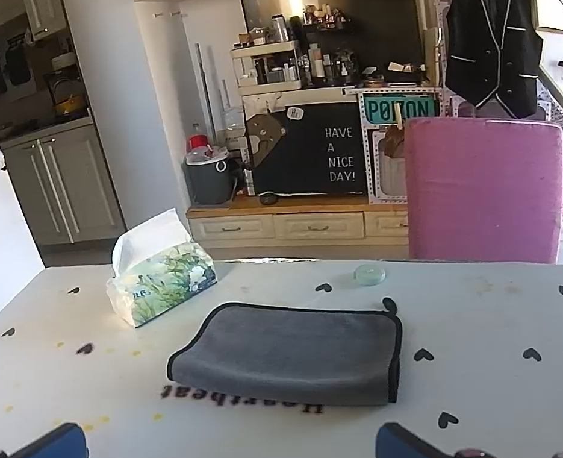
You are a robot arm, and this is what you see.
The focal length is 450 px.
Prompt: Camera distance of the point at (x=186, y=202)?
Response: 250.8cm

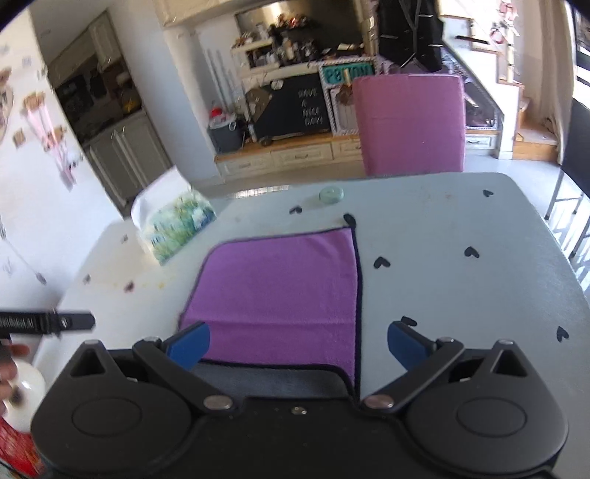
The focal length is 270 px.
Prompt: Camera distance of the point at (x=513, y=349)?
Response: 6.6cm

